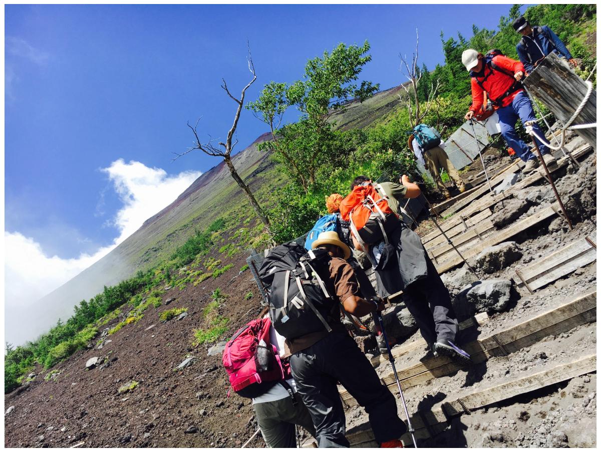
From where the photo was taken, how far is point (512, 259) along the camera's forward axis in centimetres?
411

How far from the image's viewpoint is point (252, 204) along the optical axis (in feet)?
38.0

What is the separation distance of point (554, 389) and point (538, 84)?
219 cm

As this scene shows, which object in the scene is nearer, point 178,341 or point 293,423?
point 293,423

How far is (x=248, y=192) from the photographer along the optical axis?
37.9ft

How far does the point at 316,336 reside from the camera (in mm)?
2826

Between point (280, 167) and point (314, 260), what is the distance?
12993 mm

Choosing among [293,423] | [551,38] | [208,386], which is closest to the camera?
[293,423]

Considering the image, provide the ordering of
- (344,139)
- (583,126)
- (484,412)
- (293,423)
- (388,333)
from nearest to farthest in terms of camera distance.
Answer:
(583,126) → (484,412) → (293,423) → (388,333) → (344,139)

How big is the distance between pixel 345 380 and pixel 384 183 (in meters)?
2.07

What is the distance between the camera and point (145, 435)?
700 cm

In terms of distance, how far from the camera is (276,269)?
3.05 metres

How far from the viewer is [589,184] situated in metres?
3.44

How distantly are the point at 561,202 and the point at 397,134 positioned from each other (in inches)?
492

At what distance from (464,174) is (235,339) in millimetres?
10416

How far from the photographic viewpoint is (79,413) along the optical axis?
405 inches

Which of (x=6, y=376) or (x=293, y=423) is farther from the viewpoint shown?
(x=6, y=376)

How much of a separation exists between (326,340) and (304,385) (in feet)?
1.55

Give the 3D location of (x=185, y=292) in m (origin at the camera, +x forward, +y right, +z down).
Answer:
(21.80, -7.74, 4.49)

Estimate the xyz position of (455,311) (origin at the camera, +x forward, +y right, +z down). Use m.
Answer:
(3.82, 1.82, 1.00)

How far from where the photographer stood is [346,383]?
9.30 feet

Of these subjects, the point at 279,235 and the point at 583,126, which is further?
the point at 279,235

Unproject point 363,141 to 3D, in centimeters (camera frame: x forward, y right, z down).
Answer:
(2233, 435, -580)
